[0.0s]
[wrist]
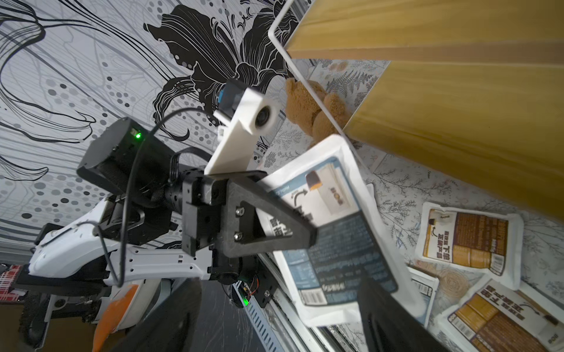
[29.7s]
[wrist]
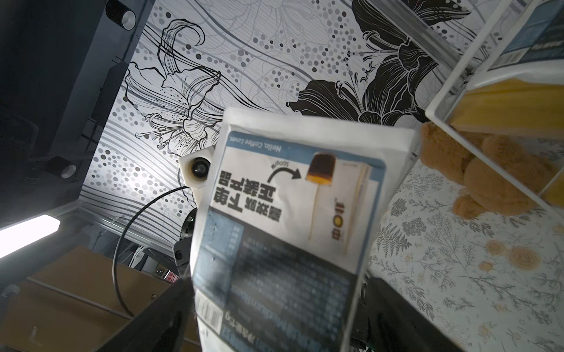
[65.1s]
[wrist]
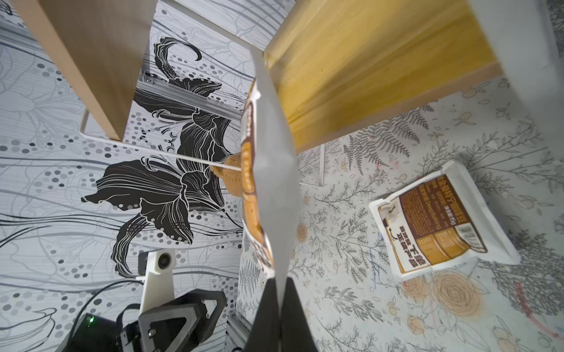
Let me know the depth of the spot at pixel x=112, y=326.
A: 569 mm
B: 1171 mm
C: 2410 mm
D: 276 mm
D

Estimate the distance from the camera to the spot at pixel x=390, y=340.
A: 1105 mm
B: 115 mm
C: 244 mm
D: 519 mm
C

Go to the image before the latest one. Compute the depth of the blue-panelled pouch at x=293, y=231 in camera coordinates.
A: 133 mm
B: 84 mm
B

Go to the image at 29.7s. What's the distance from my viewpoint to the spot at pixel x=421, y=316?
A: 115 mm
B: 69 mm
B

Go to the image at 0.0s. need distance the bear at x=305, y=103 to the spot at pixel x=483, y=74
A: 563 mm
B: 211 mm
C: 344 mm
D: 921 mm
C

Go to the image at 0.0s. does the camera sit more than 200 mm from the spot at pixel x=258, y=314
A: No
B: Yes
B

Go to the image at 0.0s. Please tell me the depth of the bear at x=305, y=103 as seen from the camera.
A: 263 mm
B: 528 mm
B

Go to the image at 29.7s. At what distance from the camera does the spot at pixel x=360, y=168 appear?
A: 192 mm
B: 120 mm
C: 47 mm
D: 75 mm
D

